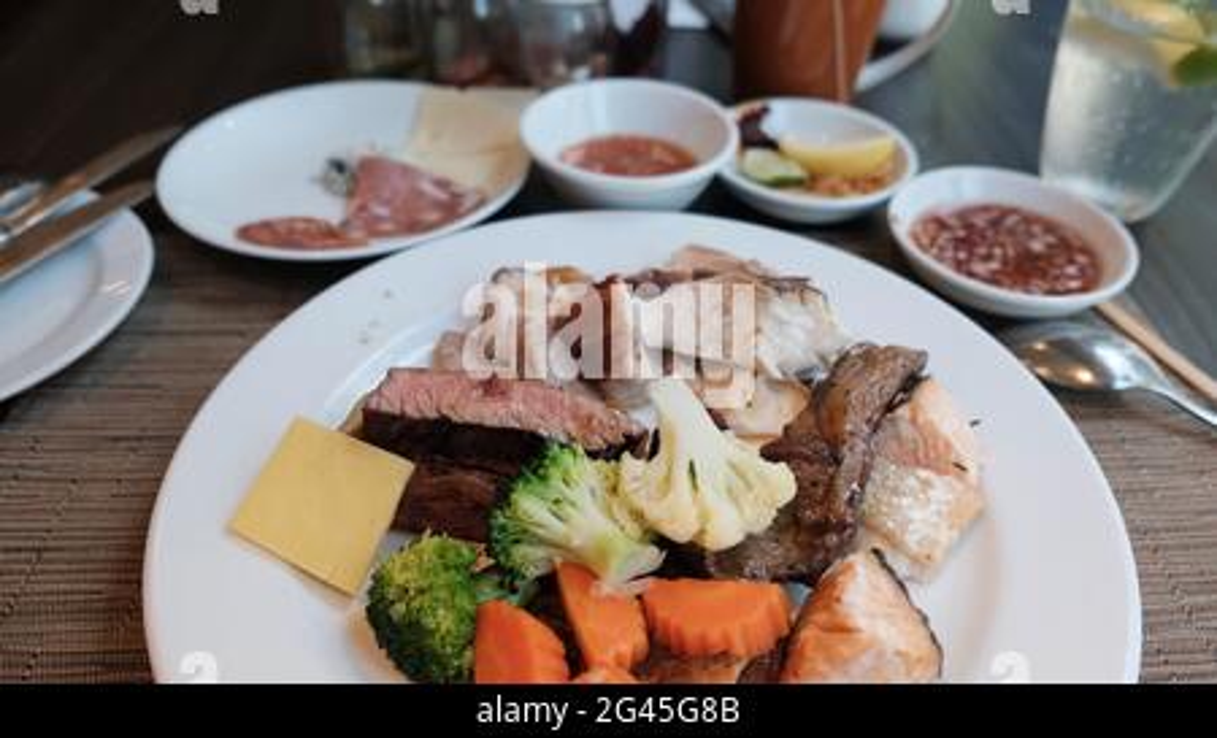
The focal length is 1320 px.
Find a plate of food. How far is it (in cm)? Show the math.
Location: (639, 482)
Edges: (169, 474), (1110, 490)
Size in the image = √((1110 - 169)² + (490 - 474)²) = 941 px
Actual size ≈ 25.5 cm
Distance = focal length · actual size / size in the image = 1320 · 25.5 / 941 = 35.8 cm
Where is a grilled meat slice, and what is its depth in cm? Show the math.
Location: (488, 412)
Edges: (366, 404), (642, 428)
Size in the image = √((642 - 366)² + (428 - 404)²) = 277 px
Actual size ≈ 7.7 cm
Distance = focal length · actual size / size in the image = 1320 · 7.7 / 277 = 36.7 cm
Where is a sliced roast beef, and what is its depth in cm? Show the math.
Location: (477, 439)
Edges: (369, 441), (639, 425)
Size in the image = √((639 - 369)² + (441 - 425)²) = 270 px
Actual size ≈ 7.5 cm
Distance = focal length · actual size / size in the image = 1320 · 7.5 / 270 = 36.7 cm
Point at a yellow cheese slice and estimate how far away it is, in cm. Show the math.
Location: (323, 504)
Edges: (250, 542), (404, 460)
Size in the image = √((404 - 250)² + (542 - 460)²) = 174 px
Actual size ≈ 4.7 cm
Distance = focal length · actual size / size in the image = 1320 · 4.7 / 174 = 35.7 cm
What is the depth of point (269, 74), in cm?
60.7
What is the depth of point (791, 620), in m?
0.329
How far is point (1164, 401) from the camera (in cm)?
42.8
